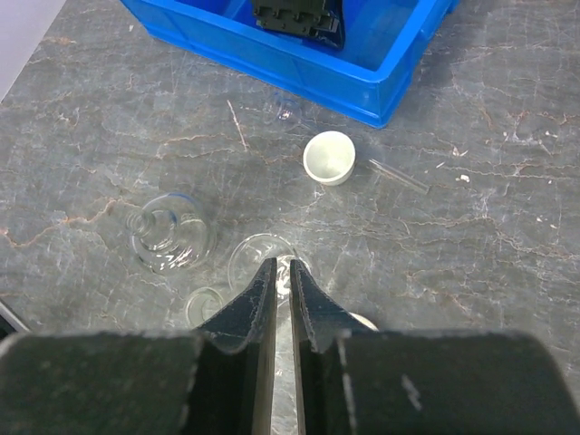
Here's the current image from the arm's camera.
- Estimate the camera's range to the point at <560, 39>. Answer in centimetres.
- About 30.8 cm.
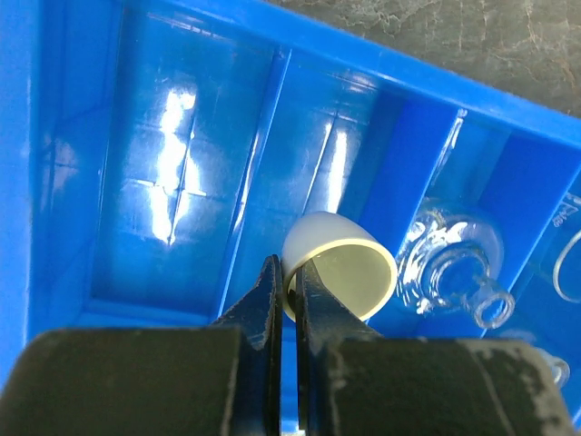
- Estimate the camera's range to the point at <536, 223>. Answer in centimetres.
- About 20.3 cm.
